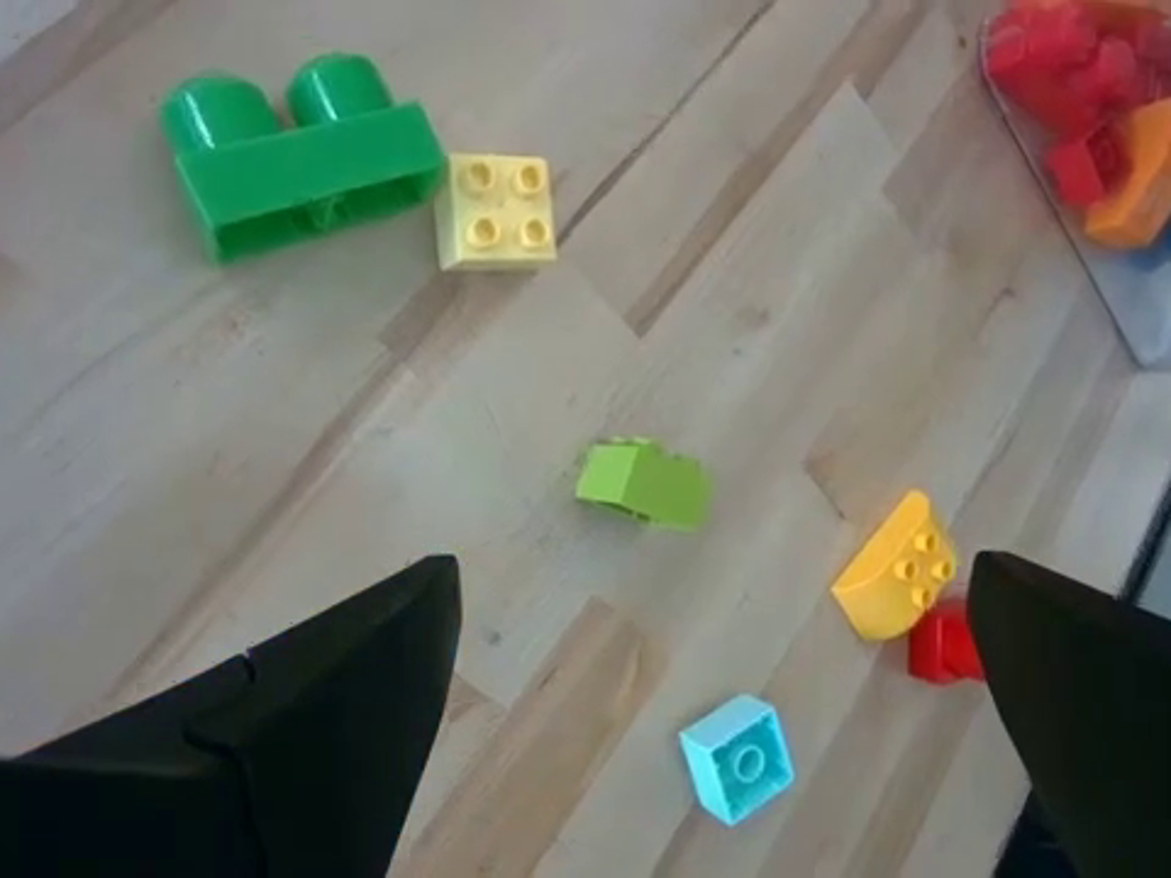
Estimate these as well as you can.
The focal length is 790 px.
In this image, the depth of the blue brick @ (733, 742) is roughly 11in.
